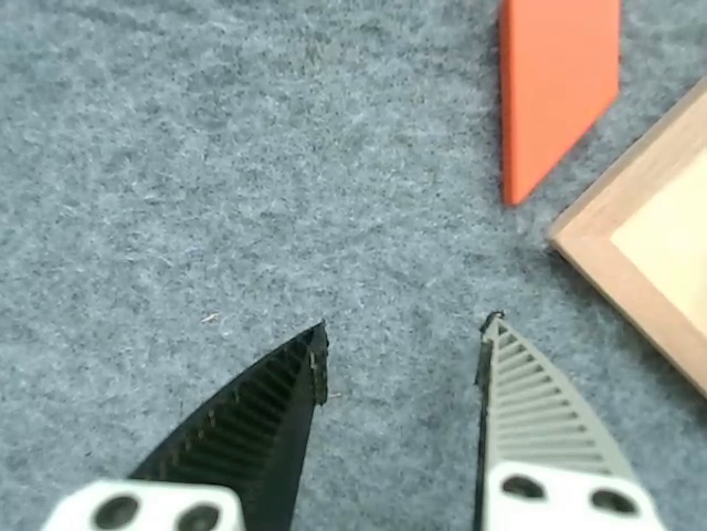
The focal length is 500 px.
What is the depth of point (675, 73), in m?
0.123
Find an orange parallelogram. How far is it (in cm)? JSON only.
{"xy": [554, 76], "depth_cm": 11.5}
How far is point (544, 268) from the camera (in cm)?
13.4
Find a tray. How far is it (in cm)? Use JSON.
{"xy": [619, 277], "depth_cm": 12.4}
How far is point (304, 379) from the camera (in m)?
0.113
